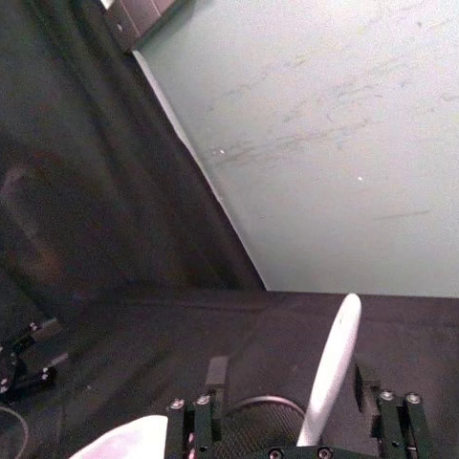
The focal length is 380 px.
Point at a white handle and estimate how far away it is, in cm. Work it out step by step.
Location: (338, 348)
Edge pixels: (319, 367), (344, 376)
Span in the image = √((344 − 319)² + (376 − 367)²) = 27 px
Physical span ≈ 1.1 cm
Depth = focal length × physical span / span in the image = 380 × 1.1 / 27 = 15.5 cm
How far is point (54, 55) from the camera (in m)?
0.835
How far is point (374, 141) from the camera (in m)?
0.678
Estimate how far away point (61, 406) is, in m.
0.540
